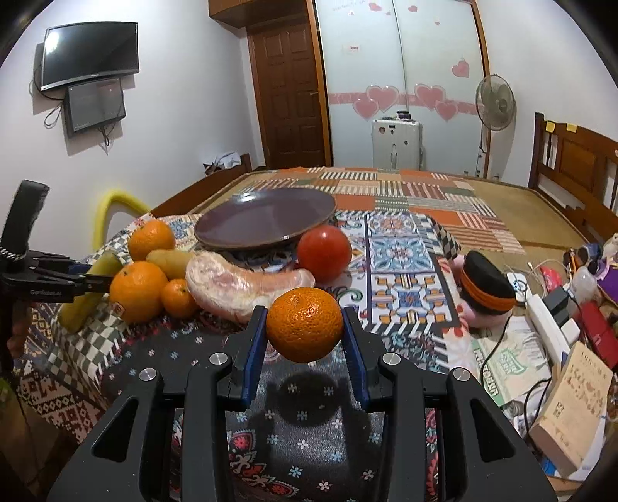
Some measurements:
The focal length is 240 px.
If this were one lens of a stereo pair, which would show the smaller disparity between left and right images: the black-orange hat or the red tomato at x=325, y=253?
the black-orange hat
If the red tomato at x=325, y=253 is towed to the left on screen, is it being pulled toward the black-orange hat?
no
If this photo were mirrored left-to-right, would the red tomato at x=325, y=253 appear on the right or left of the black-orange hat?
right
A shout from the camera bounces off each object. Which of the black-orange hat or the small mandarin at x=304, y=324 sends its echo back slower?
the black-orange hat
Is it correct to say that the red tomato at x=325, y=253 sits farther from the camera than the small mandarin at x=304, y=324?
yes
